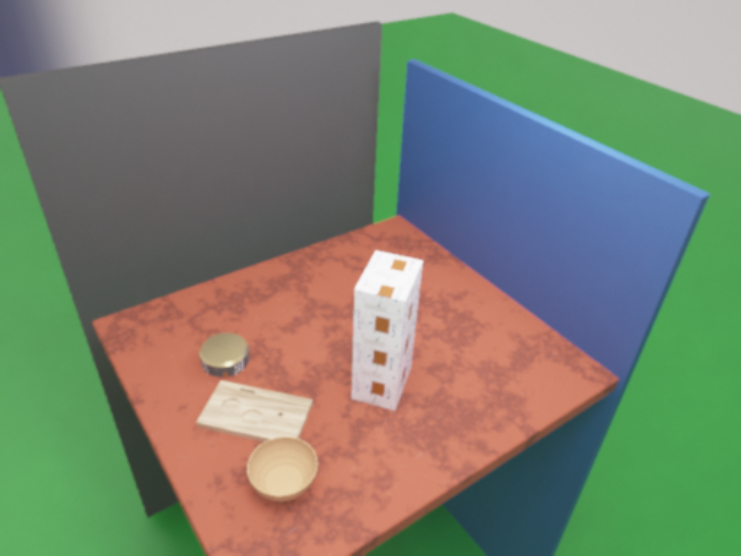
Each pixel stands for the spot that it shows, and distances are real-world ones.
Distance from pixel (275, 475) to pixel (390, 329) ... 275 mm
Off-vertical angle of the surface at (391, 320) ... 0°
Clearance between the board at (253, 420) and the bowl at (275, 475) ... 19 mm
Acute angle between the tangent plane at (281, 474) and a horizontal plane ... 1°
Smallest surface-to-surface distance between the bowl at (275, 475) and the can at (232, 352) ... 185 mm
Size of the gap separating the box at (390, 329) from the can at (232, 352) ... 199 mm
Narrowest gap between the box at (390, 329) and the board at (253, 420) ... 66 mm
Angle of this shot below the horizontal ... 37°
